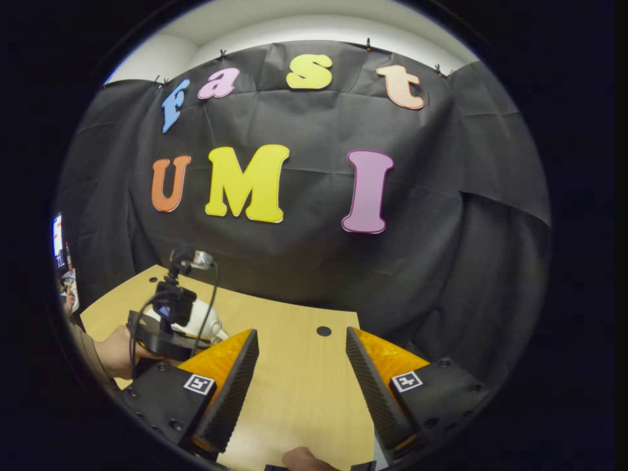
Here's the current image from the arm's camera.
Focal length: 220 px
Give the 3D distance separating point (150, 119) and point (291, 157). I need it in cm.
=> 93.2 cm
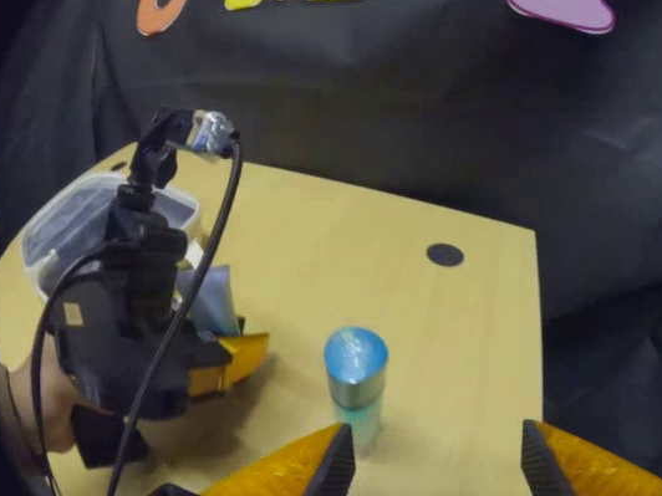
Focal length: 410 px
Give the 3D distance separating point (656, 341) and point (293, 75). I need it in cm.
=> 103.8 cm
